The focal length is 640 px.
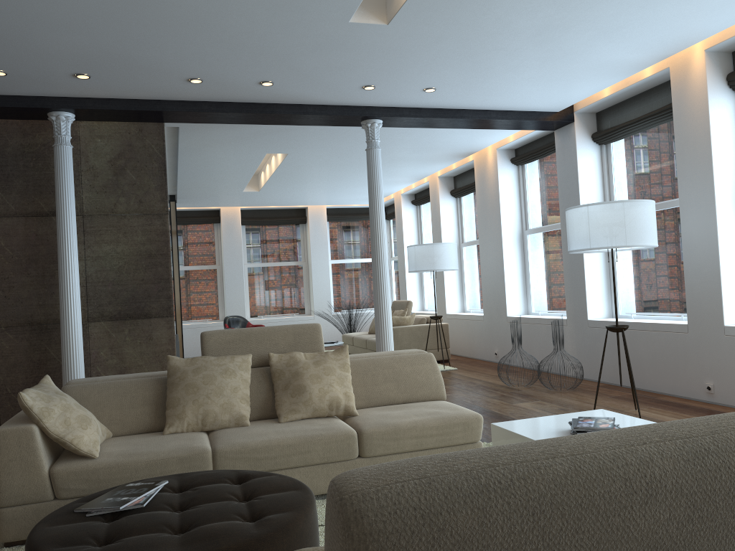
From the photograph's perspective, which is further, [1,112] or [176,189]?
[176,189]

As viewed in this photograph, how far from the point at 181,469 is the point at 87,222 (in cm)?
357

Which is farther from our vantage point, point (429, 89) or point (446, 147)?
point (446, 147)

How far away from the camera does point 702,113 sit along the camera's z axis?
542cm

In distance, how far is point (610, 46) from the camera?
5151 mm

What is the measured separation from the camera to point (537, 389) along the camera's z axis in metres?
6.71

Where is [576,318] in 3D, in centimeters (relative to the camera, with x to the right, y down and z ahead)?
(238, 50, 726)

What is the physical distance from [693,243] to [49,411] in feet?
16.9

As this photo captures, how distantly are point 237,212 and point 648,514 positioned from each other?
1283cm

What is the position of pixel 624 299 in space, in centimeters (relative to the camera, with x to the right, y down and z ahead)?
(281, 26, 696)

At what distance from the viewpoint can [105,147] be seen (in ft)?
19.9

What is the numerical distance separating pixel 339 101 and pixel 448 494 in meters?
5.85

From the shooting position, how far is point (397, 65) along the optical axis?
5296 millimetres

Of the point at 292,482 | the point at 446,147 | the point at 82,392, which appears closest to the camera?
the point at 292,482

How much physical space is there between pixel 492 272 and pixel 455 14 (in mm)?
5180

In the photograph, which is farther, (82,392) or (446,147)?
(446,147)

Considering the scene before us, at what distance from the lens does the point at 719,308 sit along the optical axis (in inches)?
211

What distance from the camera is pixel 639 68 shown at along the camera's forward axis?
18.8ft

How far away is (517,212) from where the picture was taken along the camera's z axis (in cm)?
888

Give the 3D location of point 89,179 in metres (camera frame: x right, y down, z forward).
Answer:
(-2.63, -0.91, 6.02)

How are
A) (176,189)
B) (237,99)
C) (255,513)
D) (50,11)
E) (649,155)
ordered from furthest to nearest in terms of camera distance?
1. (176,189)
2. (649,155)
3. (237,99)
4. (50,11)
5. (255,513)

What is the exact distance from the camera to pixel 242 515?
2.32 metres

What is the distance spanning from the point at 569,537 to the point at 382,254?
583 cm
